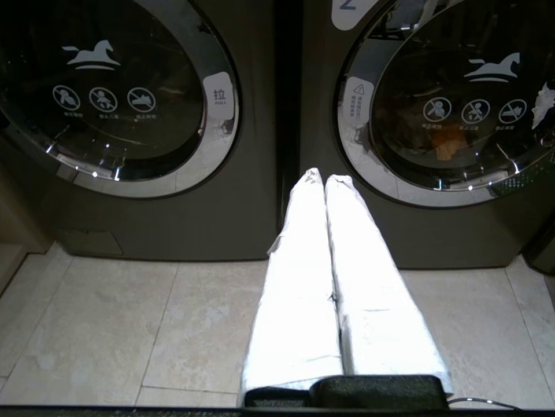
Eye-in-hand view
Q1. Checking: how far is the point at (548, 318) from my camera right now? Give it in mm.
A1. 999 mm

Q2. Give me the depth of the point at (274, 208). Give it in mm.
A2. 996 mm

Q3. Could you estimate how far the point at (547, 345) is from the camera? Give it in mm.
A3. 950 mm

Q4. need distance the point at (10, 382) to the point at (547, 345)
Give it in mm.
A4. 1356 mm

Q5. Is the point at (239, 274) further back in the scene than the point at (130, 155)? (yes/no)
A5. Yes

Q6. Give the depth of the point at (177, 274) relative to the camera. Give it in mm.
A6. 1130 mm

Q7. Is the separation between the point at (10, 382) and the camera under 600 mm? (yes/no)
A7. No

